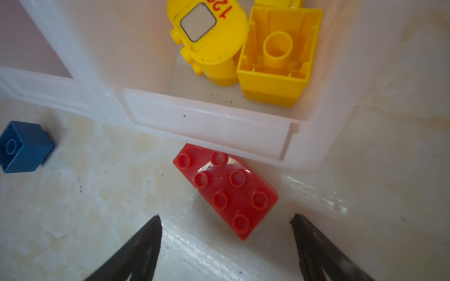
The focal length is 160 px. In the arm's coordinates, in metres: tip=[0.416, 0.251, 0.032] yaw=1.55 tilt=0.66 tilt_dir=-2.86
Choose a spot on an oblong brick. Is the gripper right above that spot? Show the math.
Oblong brick: pixel (225, 190)
Where the gripper would land: (226, 226)
Error right in the image ≈ 0.001 m
Error up in the image ≈ 0.021 m
Image right, in the arm's axes = (cos(yaw), sin(yaw)) = (cos(1.55), sin(1.55)) = (0.021, 1.000)
Image up, in the arm's axes = (-sin(yaw), cos(yaw)) = (-1.000, 0.021)
Move = error right * image right + error up * image up = 0.001 * (0.021, 1.000) + 0.021 * (-1.000, 0.021) = (-0.021, 0.001) m
Goal = tip + move = (0.416, 0.251) + (-0.021, 0.001) = (0.395, 0.252) m
Distance to move = sqrt((-0.021)^2 + 0.001^2) = 0.021 m
Lined up (within 0.02 m)? 0.021 >= 0.02, so no
